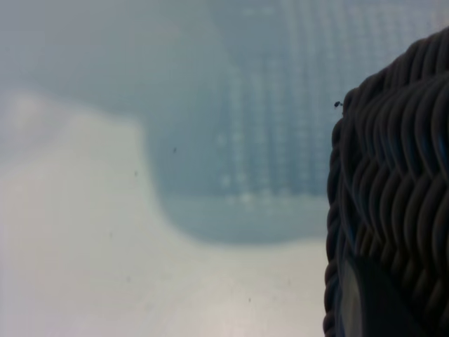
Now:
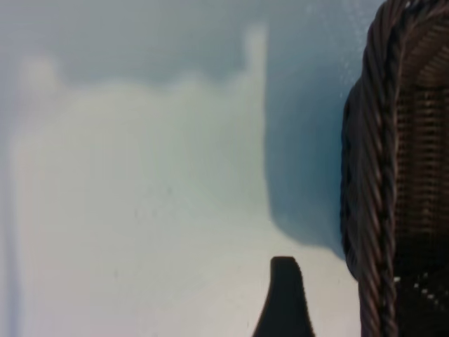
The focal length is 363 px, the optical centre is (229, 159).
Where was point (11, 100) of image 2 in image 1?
out of view
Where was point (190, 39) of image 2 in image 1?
out of view
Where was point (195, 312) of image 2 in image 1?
[202, 254]
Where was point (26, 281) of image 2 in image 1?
[10, 202]
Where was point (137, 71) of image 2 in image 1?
out of view
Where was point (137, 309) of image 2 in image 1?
[137, 246]
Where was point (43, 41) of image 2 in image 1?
out of view
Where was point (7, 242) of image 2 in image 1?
out of view
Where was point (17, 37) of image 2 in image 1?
out of view
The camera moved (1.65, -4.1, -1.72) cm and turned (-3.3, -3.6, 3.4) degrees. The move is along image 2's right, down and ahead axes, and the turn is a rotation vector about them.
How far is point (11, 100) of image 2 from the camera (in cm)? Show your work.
Same point in image 1: out of view, so can't triangulate
Estimated depth ≈ 15.1 cm
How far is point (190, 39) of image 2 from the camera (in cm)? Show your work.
Same point in image 1: out of view, so can't triangulate
Estimated depth ≈ 15.7 cm
